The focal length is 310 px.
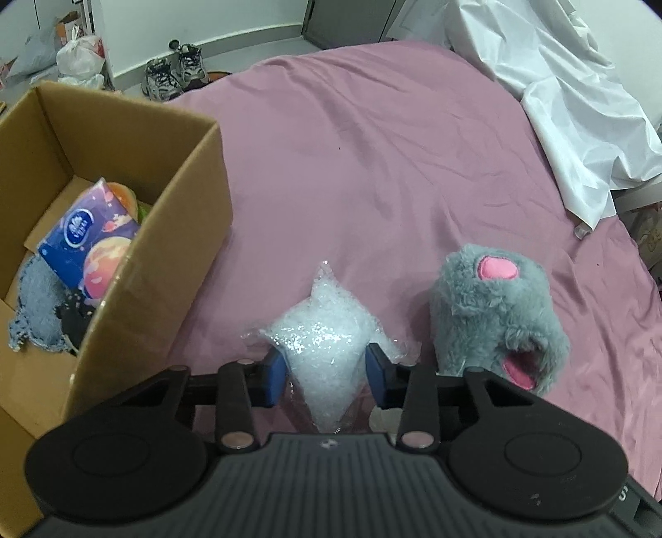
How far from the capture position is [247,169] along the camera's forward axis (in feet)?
0.67

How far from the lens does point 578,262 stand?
235 mm

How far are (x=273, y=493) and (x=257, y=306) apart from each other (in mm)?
132

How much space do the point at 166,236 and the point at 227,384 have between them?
57 millimetres

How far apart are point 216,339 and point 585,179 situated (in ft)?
1.61

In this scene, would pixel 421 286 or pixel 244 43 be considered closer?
pixel 421 286

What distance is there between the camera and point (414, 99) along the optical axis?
0.28 meters

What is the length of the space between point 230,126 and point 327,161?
0.279ft

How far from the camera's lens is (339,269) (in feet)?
0.61

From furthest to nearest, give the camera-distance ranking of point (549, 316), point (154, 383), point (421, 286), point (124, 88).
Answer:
point (124, 88) → point (421, 286) → point (549, 316) → point (154, 383)

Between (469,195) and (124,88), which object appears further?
(124,88)

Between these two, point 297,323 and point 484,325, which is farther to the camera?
point 297,323

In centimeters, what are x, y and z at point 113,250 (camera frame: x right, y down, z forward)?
(-10.2, -1.3, 12.1)

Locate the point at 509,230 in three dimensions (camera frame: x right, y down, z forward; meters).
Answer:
(0.159, -0.041, 0.236)

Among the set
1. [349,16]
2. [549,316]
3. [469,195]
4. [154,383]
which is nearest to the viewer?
[154,383]

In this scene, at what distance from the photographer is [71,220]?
105 millimetres

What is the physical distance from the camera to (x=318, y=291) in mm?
168

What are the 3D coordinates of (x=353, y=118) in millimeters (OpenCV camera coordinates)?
(22, -134, 236)

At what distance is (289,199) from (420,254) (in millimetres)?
95

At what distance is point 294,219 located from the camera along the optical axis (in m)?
0.20

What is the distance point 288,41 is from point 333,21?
9.17 inches

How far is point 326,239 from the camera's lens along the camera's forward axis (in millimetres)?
193

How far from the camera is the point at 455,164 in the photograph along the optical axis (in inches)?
9.98
